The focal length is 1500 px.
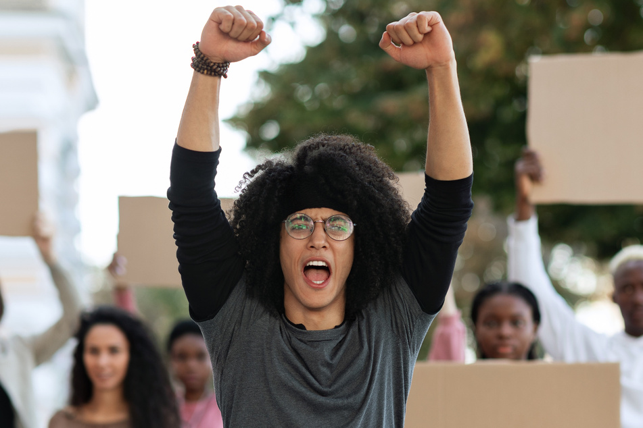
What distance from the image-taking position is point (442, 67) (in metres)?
3.66

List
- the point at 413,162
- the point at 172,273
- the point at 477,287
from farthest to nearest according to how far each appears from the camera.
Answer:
1. the point at 477,287
2. the point at 413,162
3. the point at 172,273

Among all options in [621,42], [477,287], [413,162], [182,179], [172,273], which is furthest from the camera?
[477,287]

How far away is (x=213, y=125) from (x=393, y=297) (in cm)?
72

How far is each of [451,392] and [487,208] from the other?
14.0 metres

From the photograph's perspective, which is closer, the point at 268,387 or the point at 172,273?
the point at 268,387

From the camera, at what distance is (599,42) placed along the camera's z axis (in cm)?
1302

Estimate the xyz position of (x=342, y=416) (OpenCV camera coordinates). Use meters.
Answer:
(0.05, 0.48, 3.58)

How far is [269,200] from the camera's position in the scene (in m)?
4.13

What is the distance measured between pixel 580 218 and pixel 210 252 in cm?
1057

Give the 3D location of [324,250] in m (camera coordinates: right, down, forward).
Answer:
(0.01, 0.09, 3.88)

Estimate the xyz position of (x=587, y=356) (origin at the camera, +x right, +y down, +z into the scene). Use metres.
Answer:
(1.17, 0.63, 6.62)

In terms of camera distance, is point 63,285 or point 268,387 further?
point 63,285

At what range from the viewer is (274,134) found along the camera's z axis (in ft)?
56.6

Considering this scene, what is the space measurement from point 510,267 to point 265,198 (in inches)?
128

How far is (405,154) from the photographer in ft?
50.6

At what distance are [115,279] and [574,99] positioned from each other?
2.46m

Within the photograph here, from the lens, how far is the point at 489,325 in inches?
262

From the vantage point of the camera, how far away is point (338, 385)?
3.62m

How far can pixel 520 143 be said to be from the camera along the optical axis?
47.9ft

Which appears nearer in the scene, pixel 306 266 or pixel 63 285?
pixel 306 266

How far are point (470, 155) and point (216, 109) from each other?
653mm

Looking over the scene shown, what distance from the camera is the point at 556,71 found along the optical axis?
7.07 m
